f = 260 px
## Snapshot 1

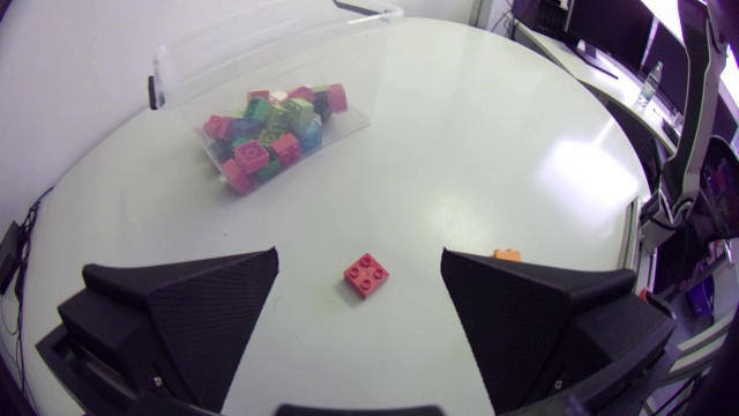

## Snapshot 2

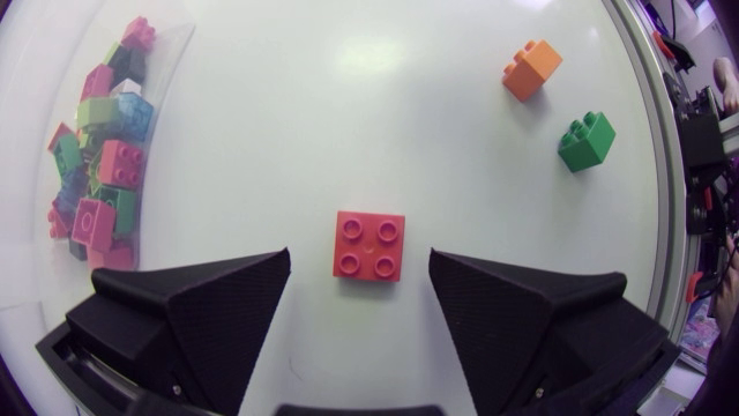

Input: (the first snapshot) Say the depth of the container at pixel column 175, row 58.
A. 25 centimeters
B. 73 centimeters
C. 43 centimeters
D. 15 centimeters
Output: A.
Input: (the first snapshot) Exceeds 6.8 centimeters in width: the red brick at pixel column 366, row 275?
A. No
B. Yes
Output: A.
